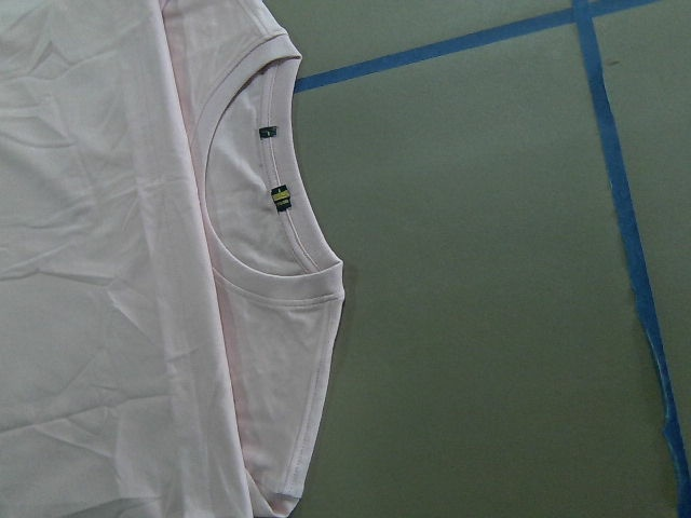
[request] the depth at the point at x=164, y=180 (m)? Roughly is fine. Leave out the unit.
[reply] 0.37
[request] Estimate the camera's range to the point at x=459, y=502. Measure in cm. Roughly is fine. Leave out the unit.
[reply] 30
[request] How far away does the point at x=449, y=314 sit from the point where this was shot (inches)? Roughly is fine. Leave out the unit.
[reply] 12
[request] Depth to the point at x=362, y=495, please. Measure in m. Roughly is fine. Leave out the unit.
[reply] 0.31
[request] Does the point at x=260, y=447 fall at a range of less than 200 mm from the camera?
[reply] no
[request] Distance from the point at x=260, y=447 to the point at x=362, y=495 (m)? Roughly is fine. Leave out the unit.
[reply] 0.07
